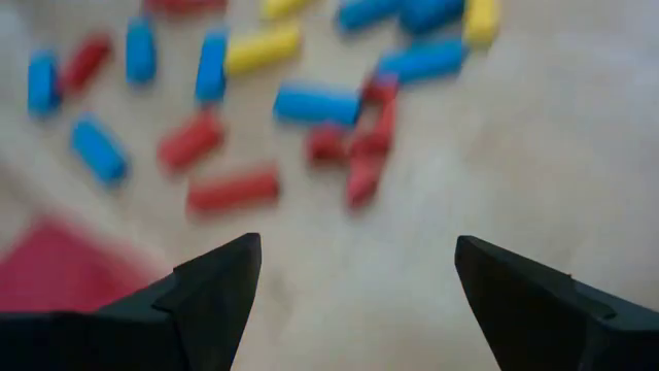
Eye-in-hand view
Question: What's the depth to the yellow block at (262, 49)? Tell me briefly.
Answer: Roughly 0.330 m.

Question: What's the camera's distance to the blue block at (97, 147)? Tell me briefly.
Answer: Estimated at 0.315 m.

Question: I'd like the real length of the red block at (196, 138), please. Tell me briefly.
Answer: Roughly 0.062 m.

